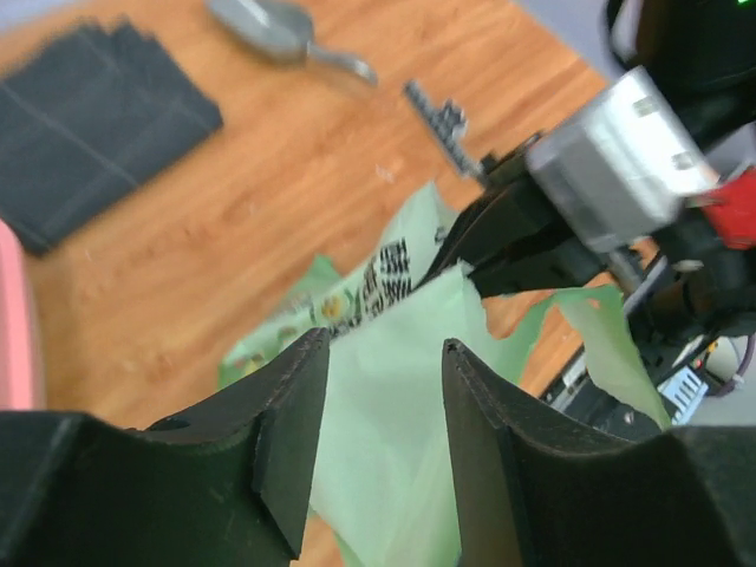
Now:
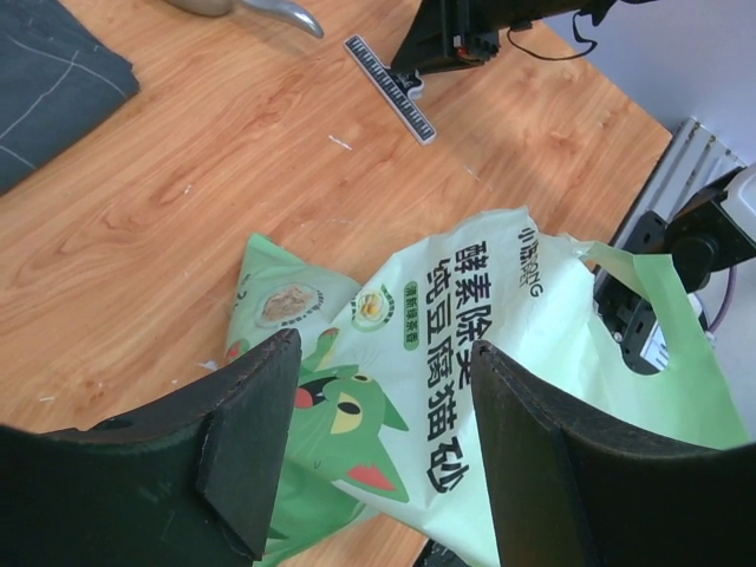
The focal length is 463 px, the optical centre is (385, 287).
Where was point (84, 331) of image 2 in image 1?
[161, 316]
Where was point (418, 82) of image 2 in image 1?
[463, 121]
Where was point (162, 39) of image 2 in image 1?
[245, 85]
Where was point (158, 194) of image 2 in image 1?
[229, 211]
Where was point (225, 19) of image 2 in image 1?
[298, 70]
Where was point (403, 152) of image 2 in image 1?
[441, 184]
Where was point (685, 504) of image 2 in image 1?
on the gripper
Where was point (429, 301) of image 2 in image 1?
moved
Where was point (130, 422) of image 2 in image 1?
on the gripper
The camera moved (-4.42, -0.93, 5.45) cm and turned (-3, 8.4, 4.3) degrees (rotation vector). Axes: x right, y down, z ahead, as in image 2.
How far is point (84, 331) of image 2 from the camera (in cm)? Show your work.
Match in image 1: (161, 316)
Lens distortion: small
Without the rotation = (161, 316) rotated by (3, -8.4, -4.3) degrees = (73, 314)
Shift in y = 314 - 331 = -17 px
Pixels from centre = 314 - 287 = 27 px
Depth = (focal length * move down - pixels from centre * move ahead) / shift = (463 * (-0.93) - 27 * 5.45) / (-17) = (-430.59 - 147.15) / (-17) = -577.74 / (-17) = 34.0 cm
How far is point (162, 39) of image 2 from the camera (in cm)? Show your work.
Match in image 1: (245, 85)
Lens distortion: small
Without the rotation = (245, 85) rotated by (3, -8.4, -4.3) degrees = (145, 57)
Shift in y = 57 - 39 = 18 px
Pixels from centre = 57 - 287 = -230 px
Depth = (focal length * move down - pixels from centre * move ahead) / shift = (463 * (-0.93) - (-230) * 5.45) / 18 = (-430.59 - (-1253.5)) / 18 = 822.91 / 18 = 45.7 cm
